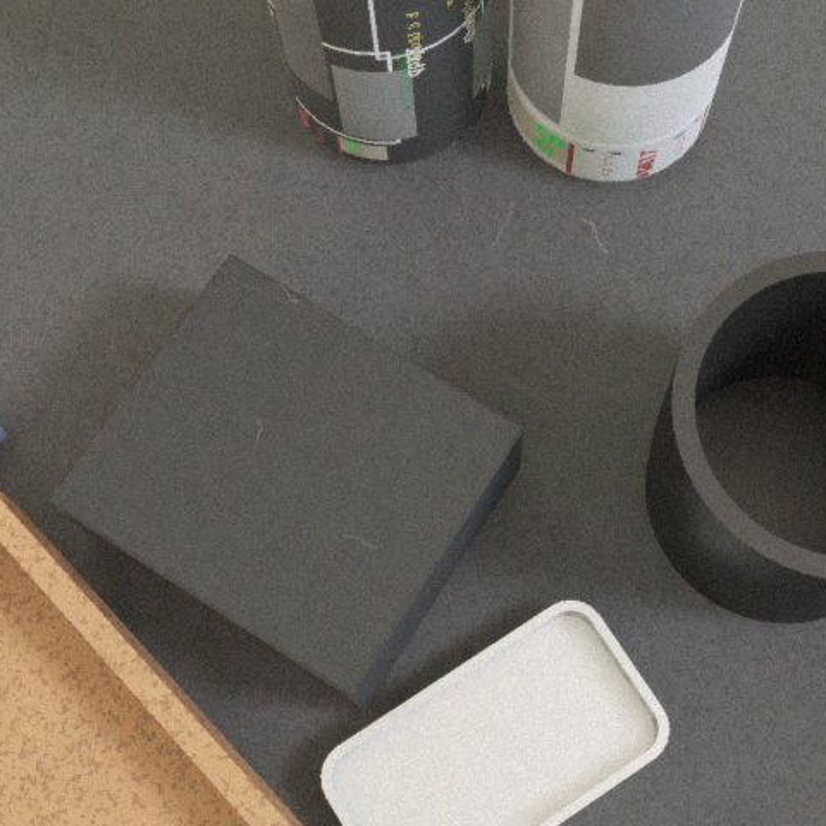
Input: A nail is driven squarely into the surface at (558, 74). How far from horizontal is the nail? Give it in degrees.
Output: 0
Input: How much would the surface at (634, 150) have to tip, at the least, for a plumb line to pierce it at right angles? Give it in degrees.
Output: 90
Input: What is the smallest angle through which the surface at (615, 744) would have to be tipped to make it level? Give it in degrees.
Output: 0
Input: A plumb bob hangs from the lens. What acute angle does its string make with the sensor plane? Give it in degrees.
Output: 72
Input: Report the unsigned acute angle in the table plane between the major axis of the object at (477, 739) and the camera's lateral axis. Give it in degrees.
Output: 32
